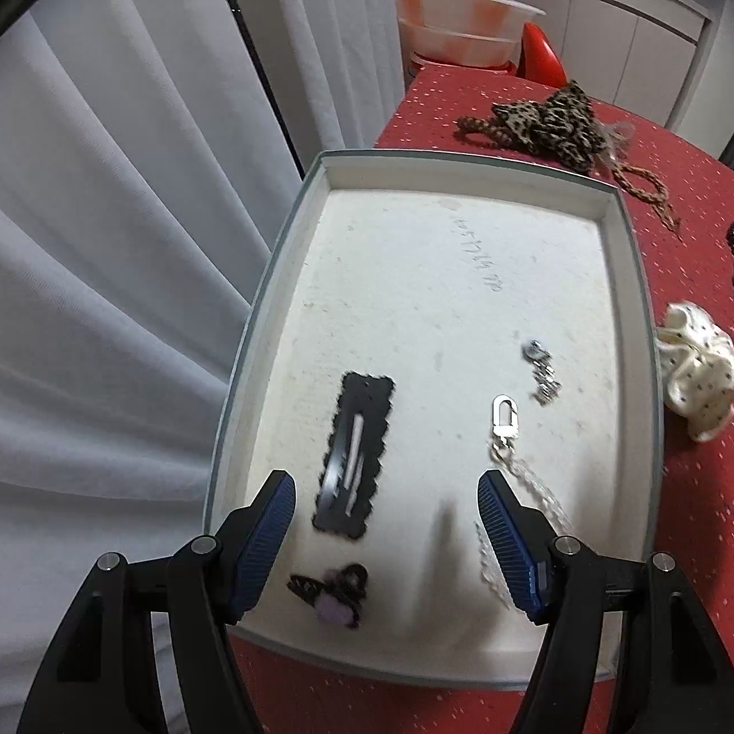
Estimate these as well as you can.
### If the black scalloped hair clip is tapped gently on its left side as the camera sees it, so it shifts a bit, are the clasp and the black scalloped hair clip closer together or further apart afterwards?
closer together

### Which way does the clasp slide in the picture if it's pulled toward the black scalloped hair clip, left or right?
left

